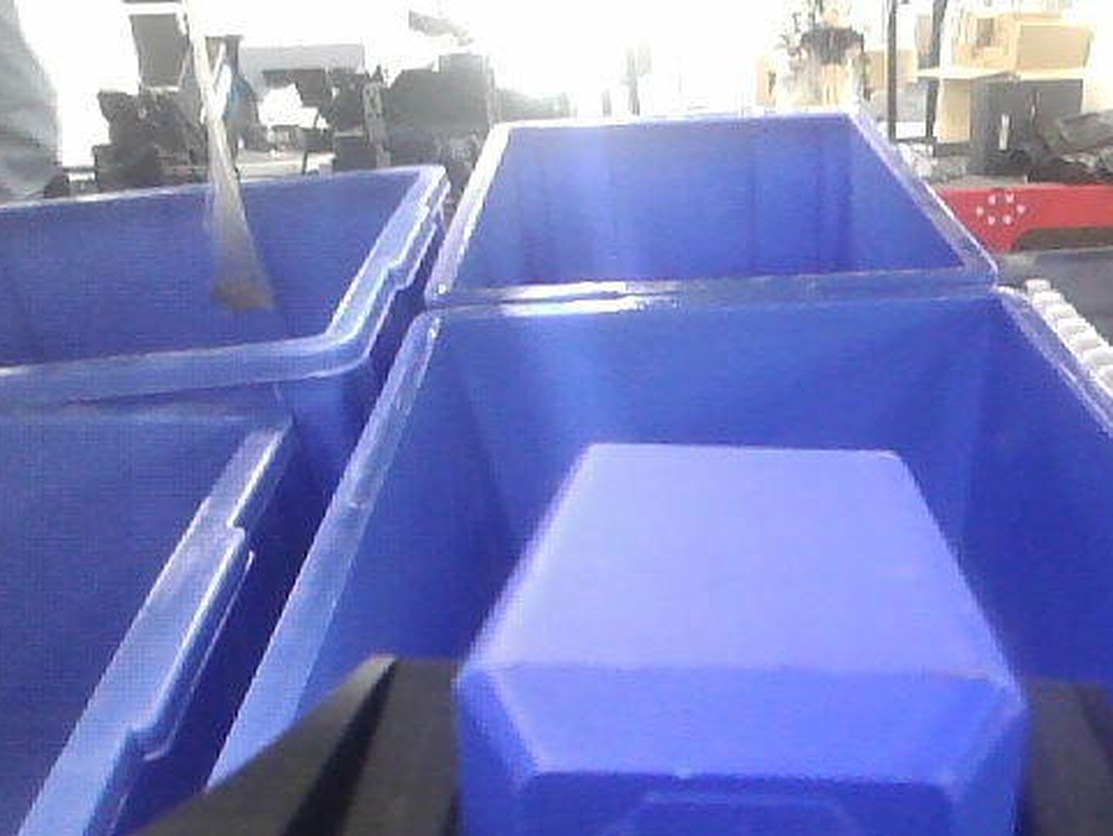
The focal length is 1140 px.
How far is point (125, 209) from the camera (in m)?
0.830
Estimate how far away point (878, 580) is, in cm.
10.0
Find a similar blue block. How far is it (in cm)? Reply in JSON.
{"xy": [740, 698], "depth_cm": 8.2}
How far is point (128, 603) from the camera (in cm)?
57.4
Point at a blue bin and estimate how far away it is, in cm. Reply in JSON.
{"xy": [663, 206], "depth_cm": 104.9}
